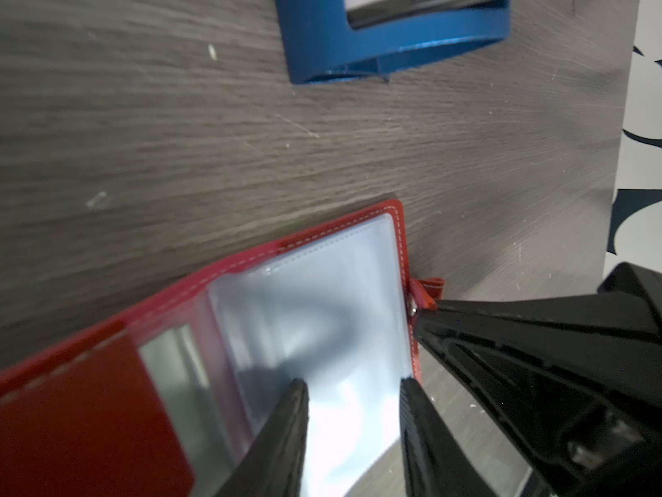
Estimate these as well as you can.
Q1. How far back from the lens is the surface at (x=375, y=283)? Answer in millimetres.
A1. 110 mm

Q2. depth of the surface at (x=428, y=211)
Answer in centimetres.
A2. 13.3 cm

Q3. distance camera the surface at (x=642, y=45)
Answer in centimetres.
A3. 40.1 cm

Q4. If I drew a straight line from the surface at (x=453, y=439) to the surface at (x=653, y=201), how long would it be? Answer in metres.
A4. 0.649 m

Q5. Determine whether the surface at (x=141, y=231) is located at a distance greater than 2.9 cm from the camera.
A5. yes

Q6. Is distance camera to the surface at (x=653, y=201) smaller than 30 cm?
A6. no

